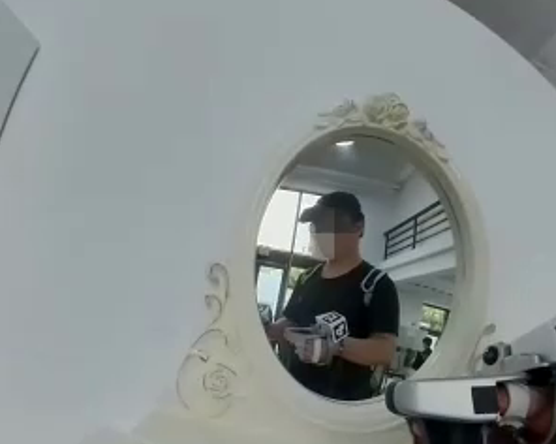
pixel [102, 98] depth (centimetres):
70
3D distance between pixel [21, 264] and pixel [455, 234] (centimetres):
106
pixel [457, 221] distance from pixel [108, 290] (centimetres):
79
